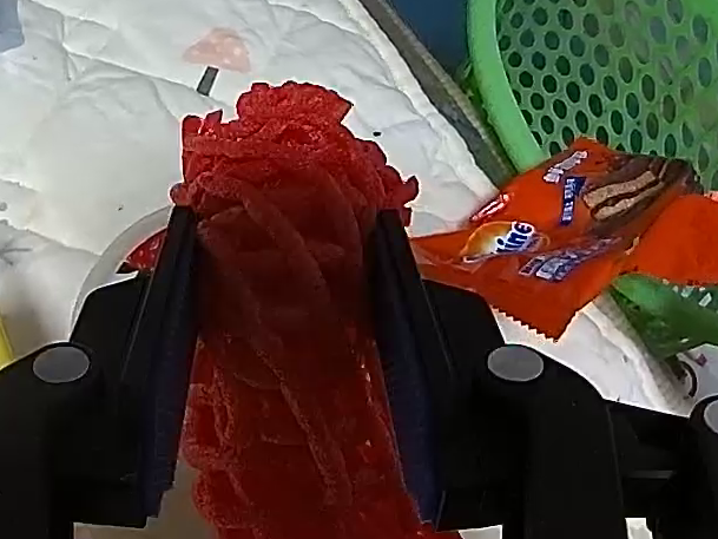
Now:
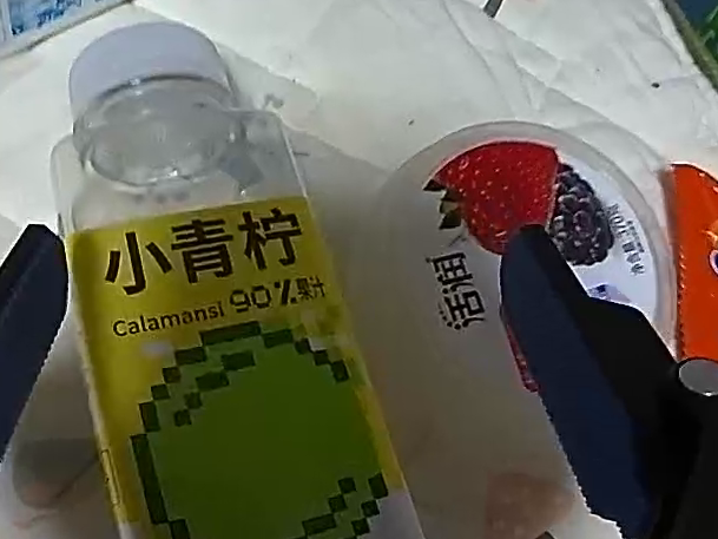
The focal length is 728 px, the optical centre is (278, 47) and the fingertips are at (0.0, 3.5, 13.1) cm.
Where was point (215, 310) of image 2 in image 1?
out of view
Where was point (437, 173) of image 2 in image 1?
[129, 256]
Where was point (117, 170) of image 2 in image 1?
out of view
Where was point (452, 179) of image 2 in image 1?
[143, 260]
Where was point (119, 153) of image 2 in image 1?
out of view
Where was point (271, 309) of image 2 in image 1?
out of view
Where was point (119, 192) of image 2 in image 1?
out of view
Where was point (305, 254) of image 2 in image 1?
out of view
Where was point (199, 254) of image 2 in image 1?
out of view
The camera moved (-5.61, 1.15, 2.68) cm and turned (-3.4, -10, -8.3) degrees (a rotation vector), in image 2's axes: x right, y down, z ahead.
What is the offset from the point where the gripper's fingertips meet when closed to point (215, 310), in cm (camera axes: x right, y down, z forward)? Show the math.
Match in image 1: out of view, so can't triangulate
Depth ≈ 12.7 cm
Right of the camera ≈ -1.2 cm
Down from the camera ≈ 4.8 cm
From the fingertips = (right, down, depth) - fingertips = (-1.2, 4.8, 12.7) - (0.0, 3.5, 13.1) = (-1.2, 1.3, -0.4) cm
Between the fingers? maybe
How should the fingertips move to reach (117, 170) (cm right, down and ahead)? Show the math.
Match in image 1: out of view, so can't triangulate
Depth ≈ 14.6 cm
Right of the camera = (x - centre x) * depth / focal length = (117 - 278) * 14.6 / 728 = -3.2 cm
Down from the camera = (y - centre y) * depth / focal length = (170 - 47) * 14.6 / 728 = 2.5 cm
From the fingertips = (right, down, depth) - fingertips = (-3.2, 2.5, 14.6) - (0.0, 3.5, 13.1) = (-3.2, -1.0, 1.5) cm
Between the fingers? no
